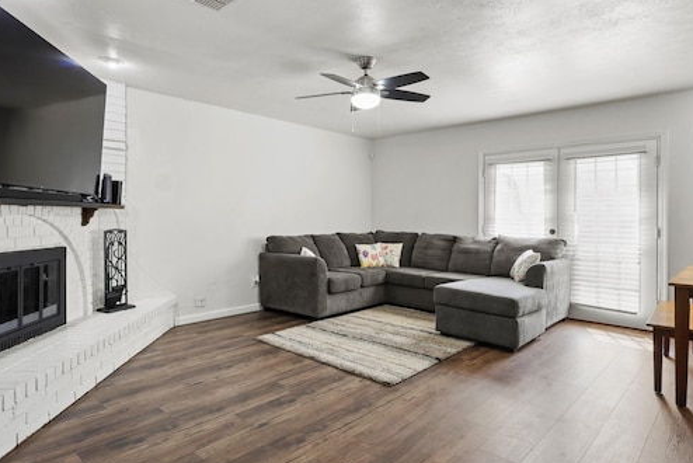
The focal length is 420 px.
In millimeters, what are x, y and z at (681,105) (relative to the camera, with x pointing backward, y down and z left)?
(-4550, -1250, -3289)

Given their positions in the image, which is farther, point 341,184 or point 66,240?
point 341,184

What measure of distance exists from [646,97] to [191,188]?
4.88 metres

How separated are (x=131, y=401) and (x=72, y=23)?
2464mm

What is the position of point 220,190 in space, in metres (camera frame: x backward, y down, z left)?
(-4.81, -0.48, 1.47)

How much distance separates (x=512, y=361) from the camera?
11.8ft

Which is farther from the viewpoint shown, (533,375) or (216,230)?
(216,230)

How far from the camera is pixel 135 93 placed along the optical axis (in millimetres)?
3996

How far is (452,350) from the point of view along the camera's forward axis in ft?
12.4

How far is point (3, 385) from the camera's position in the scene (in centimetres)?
199

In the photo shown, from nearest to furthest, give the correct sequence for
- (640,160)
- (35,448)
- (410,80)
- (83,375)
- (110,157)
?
1. (35,448)
2. (83,375)
3. (410,80)
4. (110,157)
5. (640,160)

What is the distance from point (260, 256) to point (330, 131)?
7.33 ft

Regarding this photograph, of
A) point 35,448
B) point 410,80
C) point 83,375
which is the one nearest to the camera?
point 35,448

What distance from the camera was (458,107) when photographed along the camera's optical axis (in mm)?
5021

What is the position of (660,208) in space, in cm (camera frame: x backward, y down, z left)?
(-466, -24, -316)

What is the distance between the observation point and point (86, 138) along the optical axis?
2998mm

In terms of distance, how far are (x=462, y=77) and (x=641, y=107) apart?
216 cm

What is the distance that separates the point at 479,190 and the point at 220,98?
354 cm

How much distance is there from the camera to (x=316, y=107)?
487 centimetres

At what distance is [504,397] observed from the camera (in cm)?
286

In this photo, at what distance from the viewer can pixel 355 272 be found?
5225mm

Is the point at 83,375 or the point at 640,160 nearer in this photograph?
the point at 83,375

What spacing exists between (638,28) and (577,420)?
100 inches
